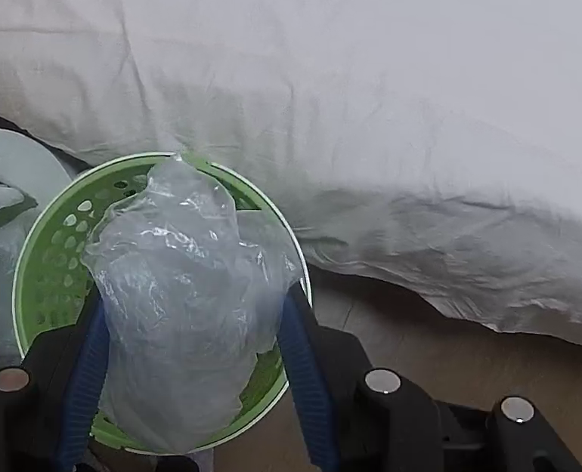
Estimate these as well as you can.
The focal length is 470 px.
The depth of the surface at [354, 254] is 50.5 centimetres.
From the camera's viewpoint, the farther of the surface at [390, 246] and the surface at [204, 384] is the surface at [390, 246].
The surface at [35, 42] has a depth from the camera of 44.7 centimetres.
The surface at [321, 152] appears at a camera distance of 43.0 centimetres.
Looking through the camera, the surface at [33, 257] is about 38.4 centimetres away.
By my estimate, the surface at [518, 149] is 42.5 centimetres from the camera.
